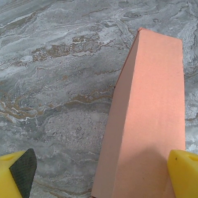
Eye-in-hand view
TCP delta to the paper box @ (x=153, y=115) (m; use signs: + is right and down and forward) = [0.036, -0.015, 0.024]
